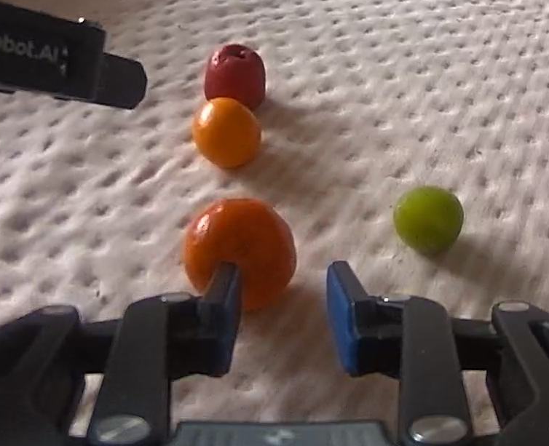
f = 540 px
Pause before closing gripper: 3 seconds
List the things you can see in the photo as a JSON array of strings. ["large orange fruit-like object", "small orange fruit-like object", "red fruit-like object", "green round object", "pale textured cloth", "black gripper fingers", "black device with white lettering"]
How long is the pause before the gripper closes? 3 seconds
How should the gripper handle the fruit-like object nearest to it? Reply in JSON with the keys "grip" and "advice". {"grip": "gentle", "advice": "Centre the fingers on either side of it, close slowly, and avoid squeezing hard, since it may be soft or roll away."}
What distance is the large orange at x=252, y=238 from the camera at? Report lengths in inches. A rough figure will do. 6 in
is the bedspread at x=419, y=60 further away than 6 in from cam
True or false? true
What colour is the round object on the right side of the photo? It is green.
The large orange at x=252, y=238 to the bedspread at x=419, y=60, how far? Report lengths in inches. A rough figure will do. 8 in
